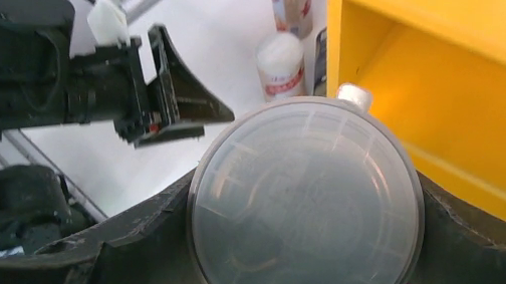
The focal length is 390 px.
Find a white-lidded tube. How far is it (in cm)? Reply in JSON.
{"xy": [279, 53], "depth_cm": 51.0}
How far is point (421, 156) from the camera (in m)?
0.37
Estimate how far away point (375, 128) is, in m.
0.11
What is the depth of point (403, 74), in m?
0.41
